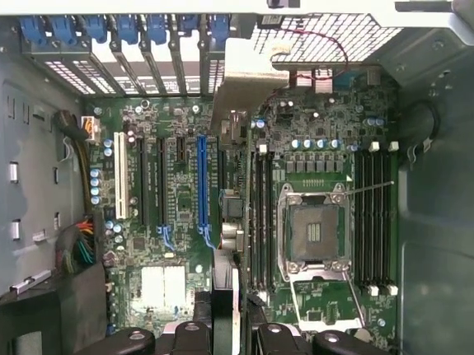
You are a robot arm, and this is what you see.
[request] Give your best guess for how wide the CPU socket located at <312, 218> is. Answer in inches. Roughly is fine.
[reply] 3 in
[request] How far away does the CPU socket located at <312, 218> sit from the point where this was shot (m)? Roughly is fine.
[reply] 0.34 m
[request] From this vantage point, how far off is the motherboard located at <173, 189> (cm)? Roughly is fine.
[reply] 33 cm
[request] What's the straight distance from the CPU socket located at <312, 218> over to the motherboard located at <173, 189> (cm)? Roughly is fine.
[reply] 15 cm
